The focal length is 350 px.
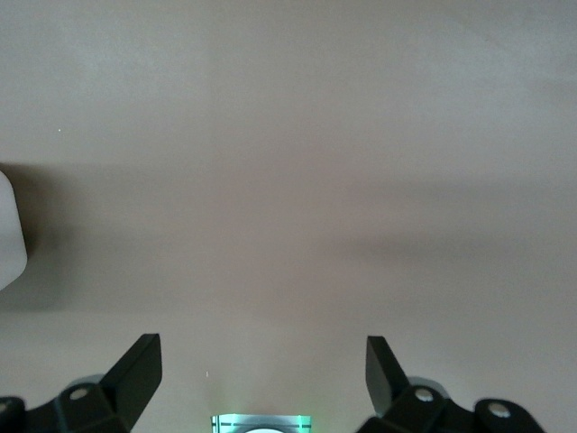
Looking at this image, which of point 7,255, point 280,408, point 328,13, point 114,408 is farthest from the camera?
point 280,408

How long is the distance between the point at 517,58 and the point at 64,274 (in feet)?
2.526

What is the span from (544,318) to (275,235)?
49.9 cm

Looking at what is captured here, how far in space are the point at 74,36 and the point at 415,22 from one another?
46.1cm

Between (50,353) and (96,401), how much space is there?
26.11 inches

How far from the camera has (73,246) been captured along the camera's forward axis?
0.562 meters

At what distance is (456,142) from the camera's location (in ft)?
1.695

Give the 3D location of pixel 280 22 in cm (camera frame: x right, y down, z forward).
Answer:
(-1.3, -26.3, 46.5)

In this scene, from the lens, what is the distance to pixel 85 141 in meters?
0.510

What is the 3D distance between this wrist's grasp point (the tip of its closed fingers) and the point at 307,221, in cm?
39.3

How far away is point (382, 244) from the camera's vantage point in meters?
0.565

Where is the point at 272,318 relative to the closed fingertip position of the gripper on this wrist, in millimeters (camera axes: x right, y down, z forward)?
(-21, 115, 442)

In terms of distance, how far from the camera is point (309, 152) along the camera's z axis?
518mm

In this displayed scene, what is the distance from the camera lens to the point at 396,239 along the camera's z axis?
1.844ft

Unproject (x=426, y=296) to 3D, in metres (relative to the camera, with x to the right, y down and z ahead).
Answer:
(0.233, 0.134, 0.594)

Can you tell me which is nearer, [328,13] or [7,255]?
[328,13]

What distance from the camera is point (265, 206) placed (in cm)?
54.3

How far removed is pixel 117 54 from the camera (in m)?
0.474

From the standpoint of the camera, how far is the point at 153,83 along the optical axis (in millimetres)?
486

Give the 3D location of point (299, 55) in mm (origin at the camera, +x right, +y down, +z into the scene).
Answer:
(12, -223, 478)

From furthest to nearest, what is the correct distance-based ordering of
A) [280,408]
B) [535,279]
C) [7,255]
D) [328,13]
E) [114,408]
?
[280,408]
[535,279]
[7,255]
[328,13]
[114,408]

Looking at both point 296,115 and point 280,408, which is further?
point 280,408

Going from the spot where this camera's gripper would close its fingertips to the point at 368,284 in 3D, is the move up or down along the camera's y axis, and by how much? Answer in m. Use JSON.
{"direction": "down", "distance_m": 0.052}

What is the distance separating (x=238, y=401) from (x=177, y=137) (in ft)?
1.629

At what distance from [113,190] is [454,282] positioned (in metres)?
0.573

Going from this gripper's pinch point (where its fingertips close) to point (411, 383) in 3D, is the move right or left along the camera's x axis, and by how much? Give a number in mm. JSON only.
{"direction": "right", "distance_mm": 51}

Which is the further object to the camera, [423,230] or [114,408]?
[423,230]
